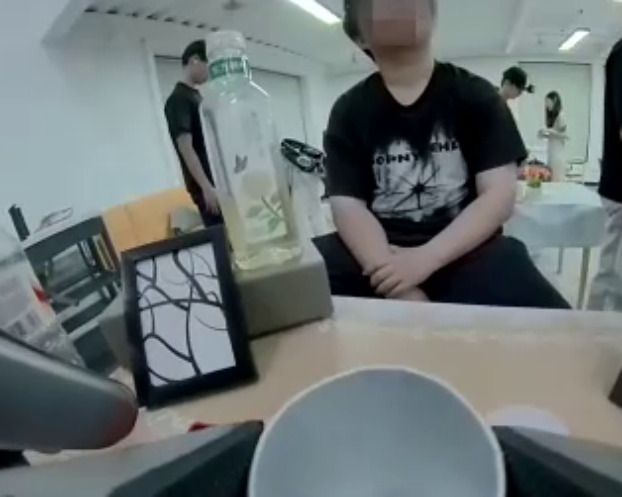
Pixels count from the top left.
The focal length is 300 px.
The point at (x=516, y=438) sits 7.0 centimeters from the camera.
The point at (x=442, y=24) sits 328.1 centimeters from the camera.
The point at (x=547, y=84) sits 357.2 centimeters from the camera.
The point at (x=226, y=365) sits 25.0 centimeters from the camera.
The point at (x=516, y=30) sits 298.9 centimeters from the camera.
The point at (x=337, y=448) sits 10.5 centimeters from the camera.
